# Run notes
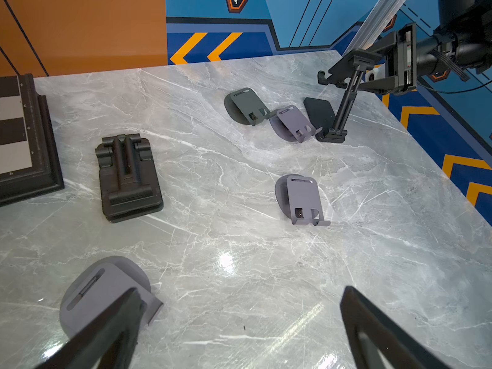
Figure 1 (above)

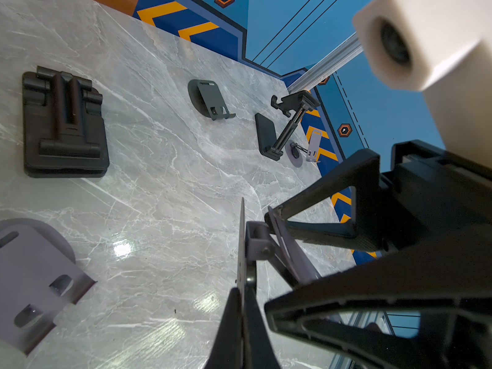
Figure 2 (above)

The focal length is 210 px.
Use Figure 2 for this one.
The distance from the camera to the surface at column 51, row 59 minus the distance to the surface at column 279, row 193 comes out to -250 mm.
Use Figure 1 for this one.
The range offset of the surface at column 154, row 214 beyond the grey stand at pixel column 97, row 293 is 70 mm.
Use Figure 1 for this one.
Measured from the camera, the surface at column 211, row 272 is 268 mm away.
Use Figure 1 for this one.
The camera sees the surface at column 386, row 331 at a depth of 73 mm.
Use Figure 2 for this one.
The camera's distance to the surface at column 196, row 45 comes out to 456 mm.
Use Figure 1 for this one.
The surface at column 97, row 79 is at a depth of 348 mm.
